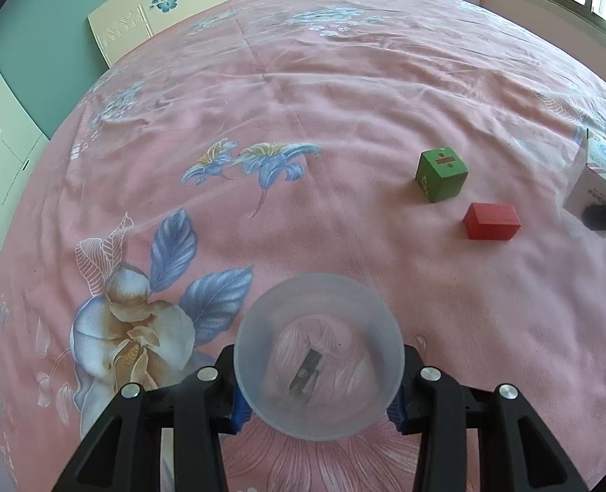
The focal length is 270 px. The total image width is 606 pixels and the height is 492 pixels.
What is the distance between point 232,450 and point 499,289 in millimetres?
199

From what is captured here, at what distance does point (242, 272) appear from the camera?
18.9 cm

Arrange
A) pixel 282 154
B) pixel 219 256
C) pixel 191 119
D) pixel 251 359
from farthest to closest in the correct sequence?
pixel 191 119 > pixel 282 154 > pixel 219 256 > pixel 251 359

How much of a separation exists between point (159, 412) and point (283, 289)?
2.22 inches

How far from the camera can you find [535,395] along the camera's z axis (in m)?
0.101

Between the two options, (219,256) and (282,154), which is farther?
(282,154)

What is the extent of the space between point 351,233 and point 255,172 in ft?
0.326

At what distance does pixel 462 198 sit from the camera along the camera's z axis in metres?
0.186

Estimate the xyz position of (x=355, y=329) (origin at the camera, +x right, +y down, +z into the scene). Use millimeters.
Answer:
(16, 26, 80)

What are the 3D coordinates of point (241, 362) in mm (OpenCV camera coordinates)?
(-18, 33, 71)

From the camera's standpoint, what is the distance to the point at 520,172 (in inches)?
7.10

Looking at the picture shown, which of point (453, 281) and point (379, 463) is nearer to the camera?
point (379, 463)

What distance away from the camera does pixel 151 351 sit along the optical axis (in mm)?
172

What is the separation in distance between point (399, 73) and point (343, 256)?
27.7 centimetres

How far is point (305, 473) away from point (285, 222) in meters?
0.171

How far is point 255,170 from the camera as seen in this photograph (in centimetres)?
22.7

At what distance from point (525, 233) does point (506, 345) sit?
0.310ft

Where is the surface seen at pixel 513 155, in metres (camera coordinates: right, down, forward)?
(0.198, -0.090, 0.189)

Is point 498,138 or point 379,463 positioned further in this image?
point 498,138

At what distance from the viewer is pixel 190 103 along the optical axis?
13.57 inches

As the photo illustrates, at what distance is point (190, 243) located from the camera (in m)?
0.207

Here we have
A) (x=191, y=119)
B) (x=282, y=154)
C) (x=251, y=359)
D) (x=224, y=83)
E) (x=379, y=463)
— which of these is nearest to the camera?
(x=251, y=359)

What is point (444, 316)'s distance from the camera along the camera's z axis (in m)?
0.145
